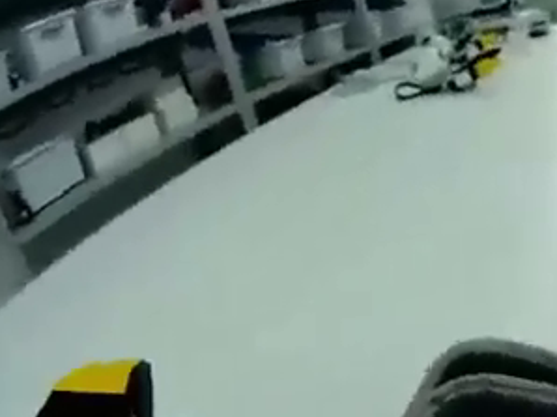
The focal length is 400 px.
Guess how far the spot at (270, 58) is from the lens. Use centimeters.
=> The depth is 311.4 centimeters.
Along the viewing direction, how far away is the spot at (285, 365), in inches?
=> Estimated at 10.6 inches.
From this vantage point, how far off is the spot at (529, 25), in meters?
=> Estimated at 1.023 meters.
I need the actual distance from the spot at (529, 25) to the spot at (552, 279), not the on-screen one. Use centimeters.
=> Close to 121.8 centimeters.
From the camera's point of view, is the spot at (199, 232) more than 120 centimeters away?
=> nope
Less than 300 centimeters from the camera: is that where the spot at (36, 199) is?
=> yep
